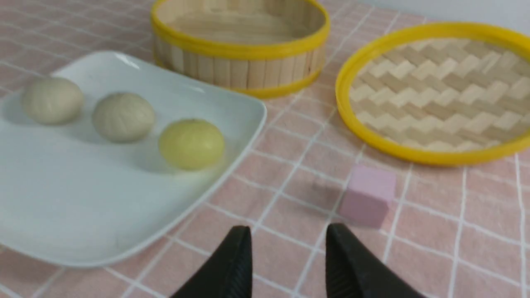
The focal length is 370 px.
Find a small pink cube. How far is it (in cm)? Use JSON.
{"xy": [370, 191], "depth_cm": 28.2}
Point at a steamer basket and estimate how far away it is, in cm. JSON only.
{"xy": [229, 59], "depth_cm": 40.0}
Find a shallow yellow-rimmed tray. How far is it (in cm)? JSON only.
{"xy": [433, 86], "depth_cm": 44.0}
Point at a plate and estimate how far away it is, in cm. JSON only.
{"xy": [94, 197], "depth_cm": 29.8}
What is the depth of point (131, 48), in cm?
51.2
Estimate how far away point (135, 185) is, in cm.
31.0
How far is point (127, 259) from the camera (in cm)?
26.0
